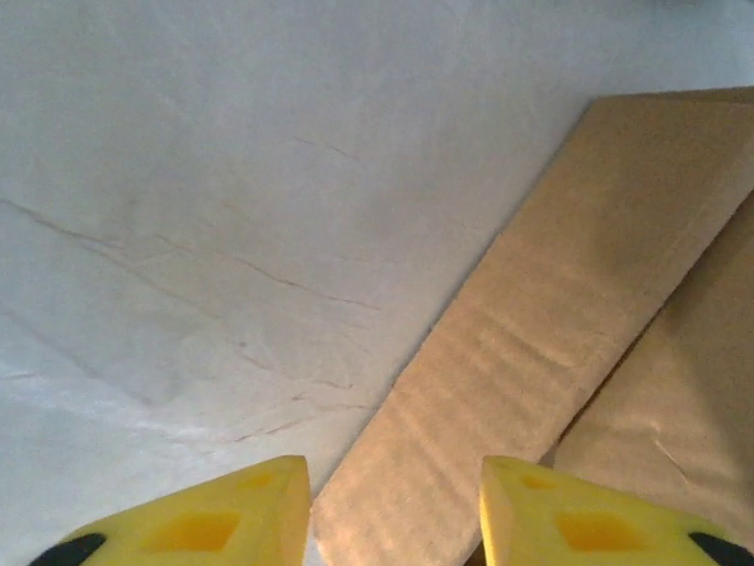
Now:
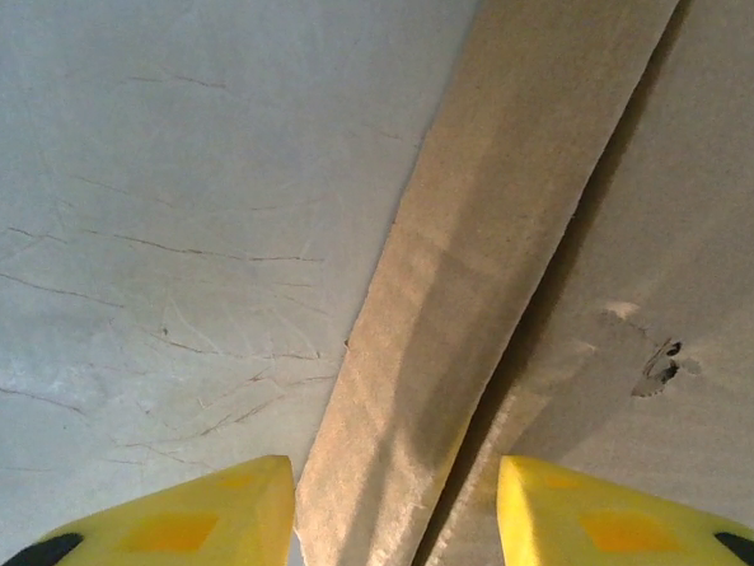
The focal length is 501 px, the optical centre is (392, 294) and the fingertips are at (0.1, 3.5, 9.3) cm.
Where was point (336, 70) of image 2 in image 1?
[437, 167]
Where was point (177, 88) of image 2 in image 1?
[324, 152]
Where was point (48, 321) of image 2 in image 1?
[155, 319]
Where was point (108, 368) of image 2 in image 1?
[185, 368]
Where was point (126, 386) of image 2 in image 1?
[193, 386]
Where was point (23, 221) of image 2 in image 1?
[168, 232]
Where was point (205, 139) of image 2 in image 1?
[329, 195]
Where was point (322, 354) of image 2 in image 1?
[354, 385]
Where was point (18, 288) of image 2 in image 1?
[143, 286]
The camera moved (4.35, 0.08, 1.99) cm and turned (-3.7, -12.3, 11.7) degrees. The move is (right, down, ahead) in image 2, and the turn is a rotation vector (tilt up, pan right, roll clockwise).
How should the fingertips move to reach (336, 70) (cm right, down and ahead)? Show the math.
In image 1: (437, 167)
Lens distortion: small
Without the rotation = (437, 167) rotated by (3.7, 12.3, -11.7) degrees = (518, 108)
Shift in x = 518 - 336 = 182 px
Pixels from centre = 518 - 392 = 126 px
Depth = (focal length × move right - pixels from centre × move ahead) / shift = (501 × 4.35 - 126 × 1.99) / 182 = (2179.35 - 250.74) / 182 = 1928.61 / 182 = 10.6 cm
Right of the camera = (x - centre x) × depth / focal length = (336 - 392) × 10.6 / 501 = -1.2 cm
Down from the camera = (y - centre y) × depth / focal length = (70 - 294) × 10.6 / 501 = -4.7 cm
From the fingertips = (right, down, depth) - fingertips = (-1.2, -4.7, 10.6) - (0.1, 3.5, 9.3) = (-1.3, -8.2, 1.3) cm
Between the fingers? no
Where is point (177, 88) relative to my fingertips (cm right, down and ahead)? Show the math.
In image 1: (324, 152)
Lens distortion: small
Without the rotation = (324, 152) rotated by (3.7, 12.3, -11.7) degrees = (400, 124)
Shift in x = 400 - 177 = 223 px
Pixels from centre = 400 - 392 = 8 px
Depth = (focal length × move right - pixels from centre × move ahead) / shift = (501 × 4.35 - 8 × 1.99) / 223 = (2179.35 - 15.92) / 223 = 2163.43 / 223 = 9.7 cm
Right of the camera = (x - centre x) × depth / focal length = (177 - 392) × 9.7 / 501 = -4.2 cm
Down from the camera = (y - centre y) × depth / focal length = (88 - 294) × 9.7 / 501 = -4.0 cm
From the fingertips = (right, down, depth) - fingertips = (-4.2, -4.0, 9.7) - (0.1, 3.5, 9.3) = (-4.3, -7.5, 0.4) cm
Between the fingers? no
